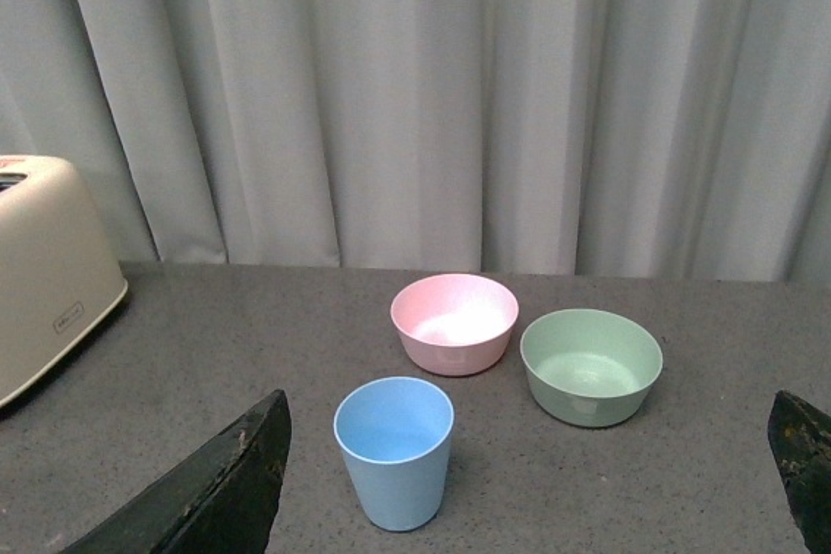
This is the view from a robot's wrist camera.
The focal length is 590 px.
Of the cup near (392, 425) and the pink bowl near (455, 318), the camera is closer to the cup.
